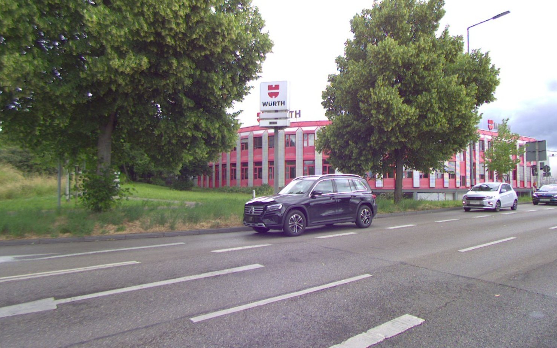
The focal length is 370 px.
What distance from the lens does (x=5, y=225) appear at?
10257 mm

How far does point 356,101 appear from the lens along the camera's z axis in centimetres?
1942

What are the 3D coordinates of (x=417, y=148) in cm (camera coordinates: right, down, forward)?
(755, -134, 1990)

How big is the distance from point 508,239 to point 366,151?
10026mm

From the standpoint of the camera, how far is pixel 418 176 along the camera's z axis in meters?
39.4

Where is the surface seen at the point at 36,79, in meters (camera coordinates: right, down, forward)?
(-5.87, -2.21, 9.26)

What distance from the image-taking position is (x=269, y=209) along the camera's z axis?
9.97m

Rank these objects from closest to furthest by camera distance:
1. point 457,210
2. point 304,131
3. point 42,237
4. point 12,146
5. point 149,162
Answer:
1. point 42,237
2. point 12,146
3. point 149,162
4. point 457,210
5. point 304,131

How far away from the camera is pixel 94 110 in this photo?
37.5 ft

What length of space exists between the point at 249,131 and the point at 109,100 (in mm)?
32745

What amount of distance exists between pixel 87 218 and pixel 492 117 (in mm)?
50997

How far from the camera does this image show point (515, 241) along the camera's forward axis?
342 inches

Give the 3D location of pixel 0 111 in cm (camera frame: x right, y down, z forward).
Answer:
(-790, -171, 1088)

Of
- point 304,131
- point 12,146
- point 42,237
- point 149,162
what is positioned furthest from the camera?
point 304,131

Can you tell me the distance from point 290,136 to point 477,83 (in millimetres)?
23572

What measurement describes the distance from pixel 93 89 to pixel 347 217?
8232 mm

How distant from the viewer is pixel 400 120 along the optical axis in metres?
16.4

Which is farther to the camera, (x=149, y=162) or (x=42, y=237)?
(x=149, y=162)

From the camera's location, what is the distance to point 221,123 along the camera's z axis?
1316 cm

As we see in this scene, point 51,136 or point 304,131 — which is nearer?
point 51,136

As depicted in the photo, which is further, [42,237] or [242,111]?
[242,111]

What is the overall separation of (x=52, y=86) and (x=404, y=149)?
646 inches

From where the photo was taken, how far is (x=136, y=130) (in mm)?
13046
